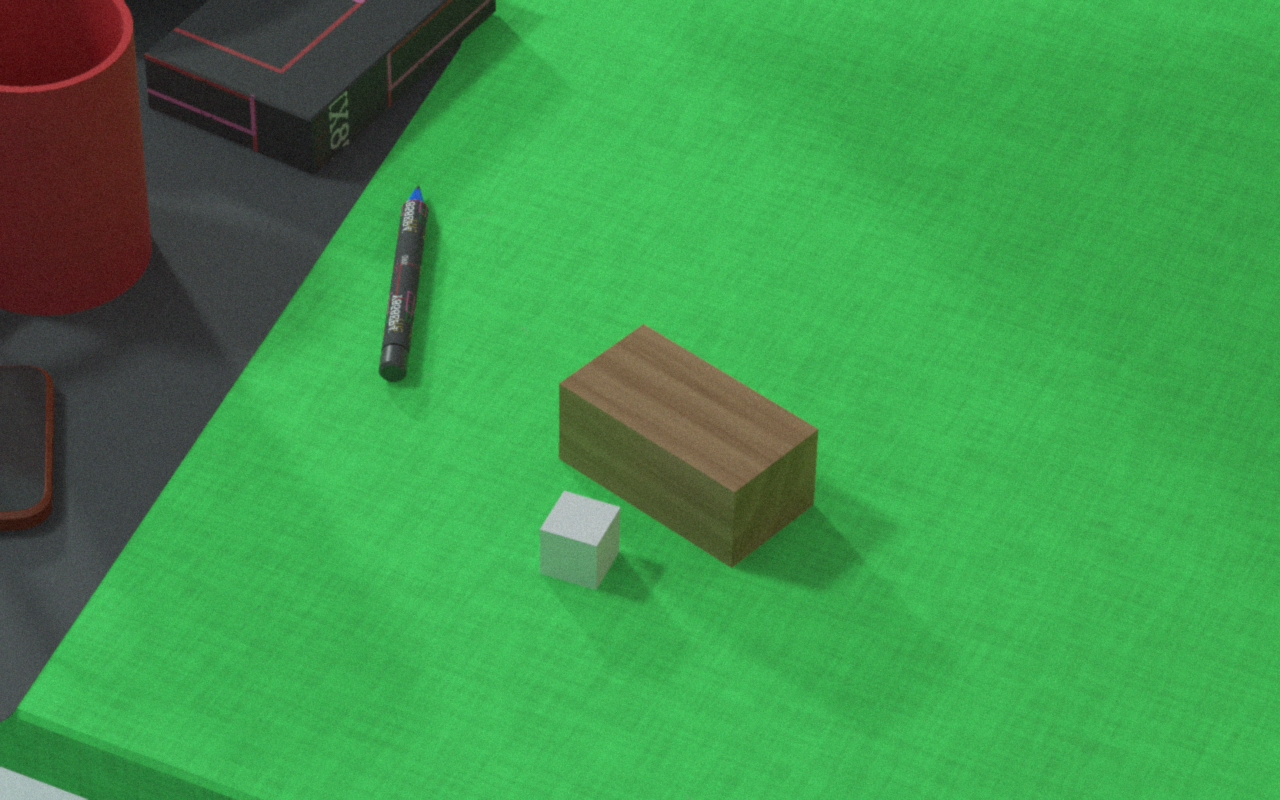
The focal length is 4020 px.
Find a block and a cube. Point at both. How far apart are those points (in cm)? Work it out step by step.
Block: pixel (687, 444), depth: about 127.1 cm
Cube: pixel (579, 540), depth: about 125.7 cm
Offset across the image: about 4.5 cm
Depth offset = 127.1 - 125.7 = 1.4 cm
Distance = sqrt(offset across the image^2 + depth offset^2) = sqrt(4.5^2 + 1.4^2) = 4.7 cm
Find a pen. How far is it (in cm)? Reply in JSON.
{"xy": [404, 288], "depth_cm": 136.2}
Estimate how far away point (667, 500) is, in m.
1.282
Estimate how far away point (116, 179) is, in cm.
134.1
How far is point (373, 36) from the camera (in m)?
1.442
